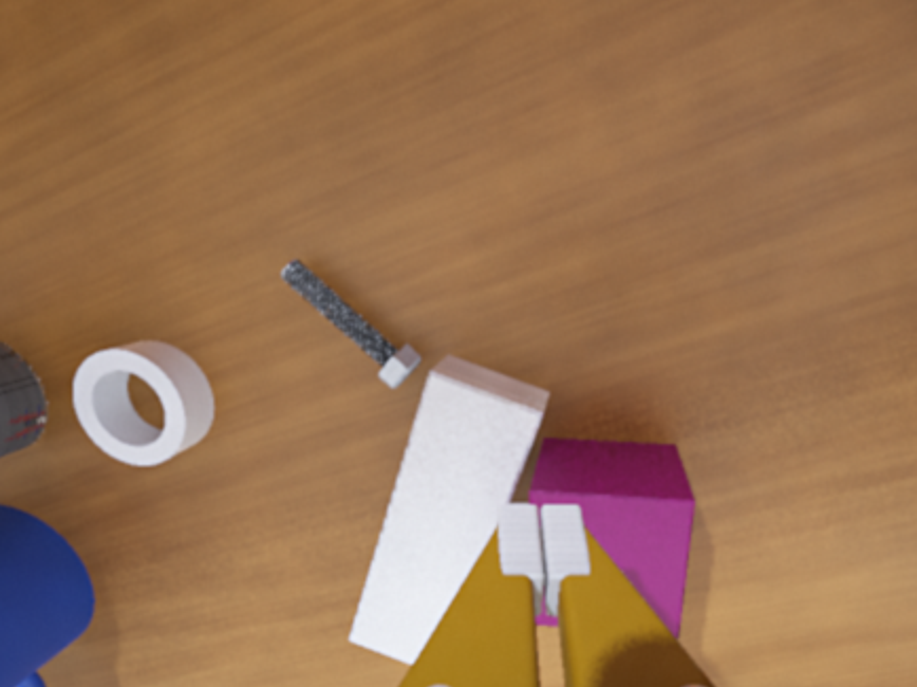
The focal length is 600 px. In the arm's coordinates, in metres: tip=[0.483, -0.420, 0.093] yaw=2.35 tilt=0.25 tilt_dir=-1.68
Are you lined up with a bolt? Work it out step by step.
Bolt: at (351, 324)
Where the gripper would land: (564, 398)
Gap right in the picture ≈ -0.079 m
Gap up in the picture ≈ 0.028 m
Picture right, in the arm's axes = (cos(yaw), sin(yaw)) = (cos(2.35), sin(2.35)) = (-0.703, 0.711)
Picture up, in the arm's axes = (-sin(yaw), cos(yaw)) = (-0.711, -0.703)
Move = gap right · picture right + gap up · picture up = -0.079 · (-0.703, 0.711) + 0.028 · (-0.711, -0.703) = (0.036, -0.076) m
Target = tip + move = (0.483, -0.420) + (0.036, -0.076) = (0.519, -0.496) m
Distance to move = √(0.036² + (-0.076)²) = 0.084 m
Lined up (within 0.02 m)? 0.084 ≥ 0.02, so no
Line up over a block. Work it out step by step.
Block: at (626, 512)
Where the gripper would land: (564, 398)
Gap right in the picture ≈ 0.023 m
Gap up in the picture ≈ -0.020 m
Picture right, in the arm's axes = (cos(yaw), sin(yaw)) = (cos(2.35), sin(2.35)) = (-0.703, 0.711)
Picture up, in the arm's axes = (-sin(yaw), cos(yaw)) = (-0.711, -0.703)
Move = gap right · picture right + gap up · picture up = 0.023 · (-0.703, 0.711) + (-0.020) · (-0.711, -0.703) = (-0.002, 0.030) m
Target = tip + move = (0.483, -0.420) + (-0.002, 0.030) = (0.481, -0.390) m
Distance to move = √((-0.002)² + 0.030²) = 0.030 m
Lined up before the move (within 0.02 m)? 0.030 ≥ 0.02, so no
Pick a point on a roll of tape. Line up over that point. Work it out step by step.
Roll of tape: at (119, 413)
Where the gripper would land: (564, 398)
Gap right in the picture ≈ -0.187 m
Gap up in the picture ≈ -0.014 m
Picture right, in the arm's axes = (cos(yaw), sin(yaw)) = (cos(2.35), sin(2.35)) = (-0.703, 0.711)
Picture up, in the arm's axes = (-sin(yaw), cos(yaw)) = (-0.711, -0.703)
Move = gap right · picture right + gap up · picture up = -0.187 · (-0.703, 0.711) + (-0.014) · (-0.711, -0.703) = (0.141, -0.123) m
Target = tip + move = (0.483, -0.420) + (0.141, -0.123) = (0.624, -0.543) m
Distance to move = √(0.141² + (-0.123)²) = 0.187 m
Lined up before the move (within 0.02 m)? 0.187 ≥ 0.02, so no
